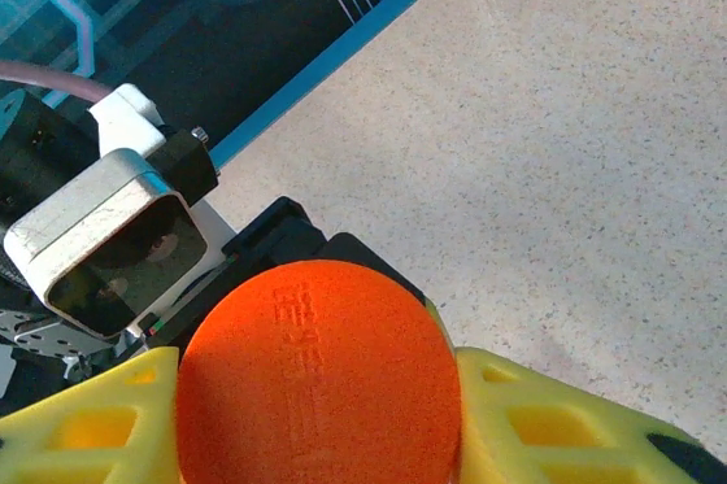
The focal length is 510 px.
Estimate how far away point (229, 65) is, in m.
0.74
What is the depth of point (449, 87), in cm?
58.8
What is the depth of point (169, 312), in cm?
17.7
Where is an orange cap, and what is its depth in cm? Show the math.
Position in the image: (318, 387)
Edges: (178, 379), (457, 379)
Apparent size = 457 - 178 = 279 px
Real size ≈ 4.4 cm
Distance from the camera = focal length · real size / apparent size = 510 · 4.4 / 279 = 8.0 cm
